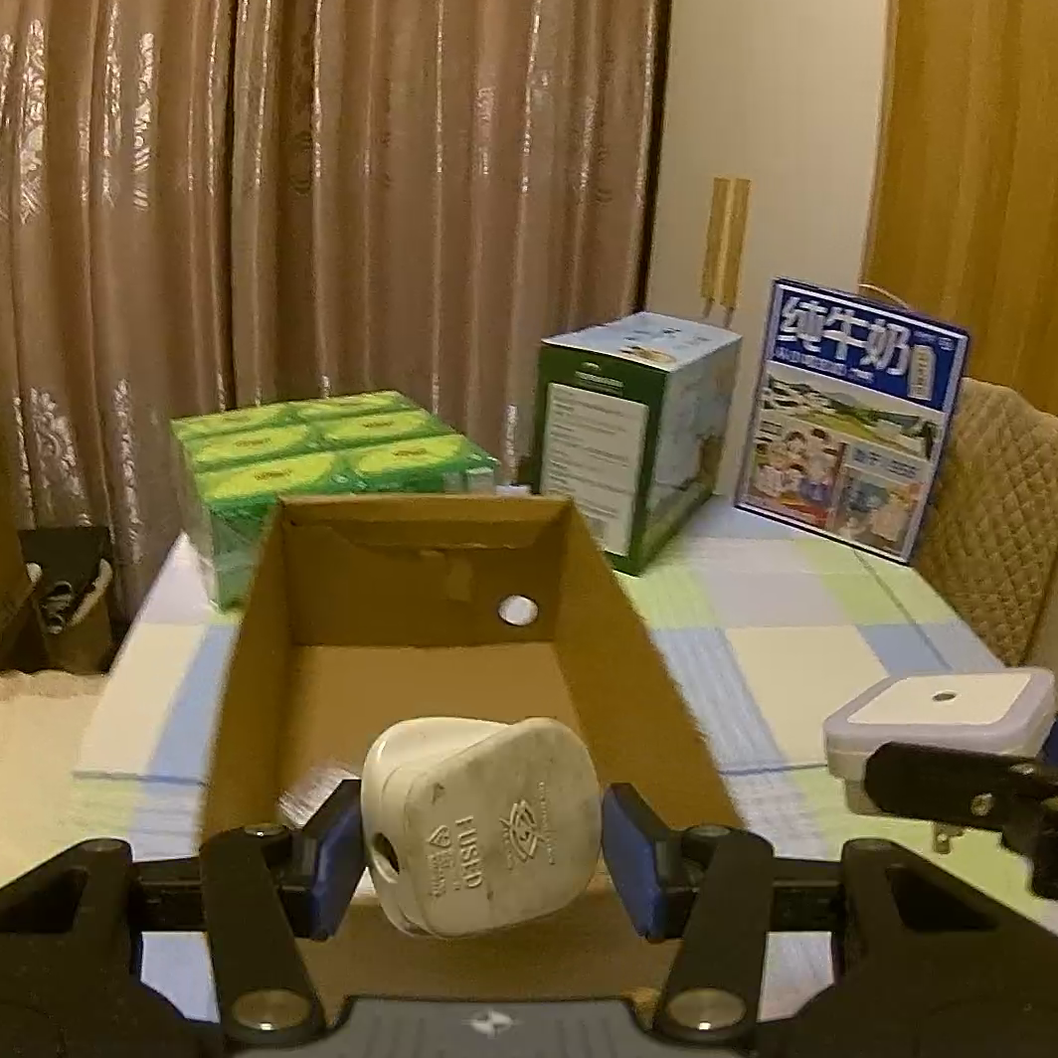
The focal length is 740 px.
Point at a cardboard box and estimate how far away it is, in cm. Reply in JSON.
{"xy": [629, 681], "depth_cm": 41.1}
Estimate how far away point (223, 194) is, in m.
1.265
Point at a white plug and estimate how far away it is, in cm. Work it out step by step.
Position in the image: (477, 825)
Opposite edges: (480, 720), (480, 935)
Span in the image = 935 − 720 = 215 px
Physical span ≈ 4.2 cm
Depth = focal length × physical span / span in the image = 740 × 4.2 / 215 = 14.5 cm
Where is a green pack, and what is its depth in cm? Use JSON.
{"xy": [331, 457], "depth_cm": 64.4}
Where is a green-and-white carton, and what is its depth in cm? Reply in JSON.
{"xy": [639, 433], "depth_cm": 62.9}
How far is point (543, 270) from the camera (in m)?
1.441
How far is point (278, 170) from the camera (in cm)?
124.7
